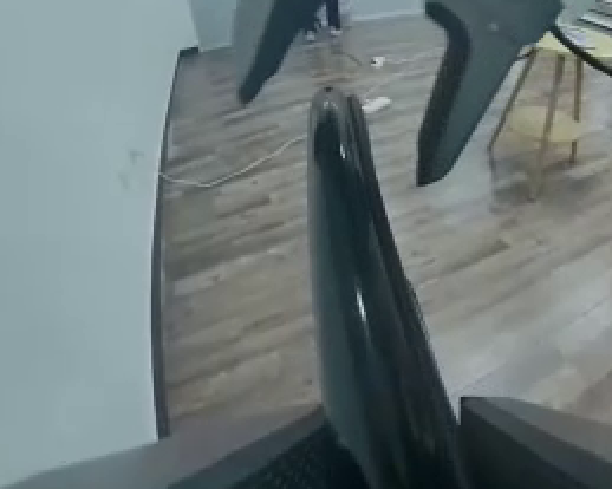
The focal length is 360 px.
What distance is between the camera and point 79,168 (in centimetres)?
106.0

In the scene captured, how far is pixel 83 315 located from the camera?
0.861 m

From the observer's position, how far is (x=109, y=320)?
0.982 m

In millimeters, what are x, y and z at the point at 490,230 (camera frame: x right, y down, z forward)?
(719, -52, 1269)

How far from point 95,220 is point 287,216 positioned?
753mm

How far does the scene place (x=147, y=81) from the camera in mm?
2213

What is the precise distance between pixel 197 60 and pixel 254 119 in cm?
212.3

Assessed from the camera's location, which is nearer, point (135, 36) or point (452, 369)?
point (452, 369)

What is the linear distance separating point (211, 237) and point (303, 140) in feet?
2.687

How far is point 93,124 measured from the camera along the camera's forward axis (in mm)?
1240

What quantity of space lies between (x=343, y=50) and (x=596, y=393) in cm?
342.7

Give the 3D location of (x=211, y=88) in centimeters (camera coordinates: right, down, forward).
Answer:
(-86.4, -133.4, 300.5)

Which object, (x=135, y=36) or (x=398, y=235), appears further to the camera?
(x=135, y=36)

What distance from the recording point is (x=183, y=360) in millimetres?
1178

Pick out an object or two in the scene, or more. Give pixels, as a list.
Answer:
- black folding chair (357, 320)

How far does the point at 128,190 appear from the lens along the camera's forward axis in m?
1.453

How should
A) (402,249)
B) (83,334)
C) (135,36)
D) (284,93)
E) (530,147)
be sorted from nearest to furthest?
(83,334) < (402,249) < (530,147) < (135,36) < (284,93)

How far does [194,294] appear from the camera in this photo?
137.1 cm
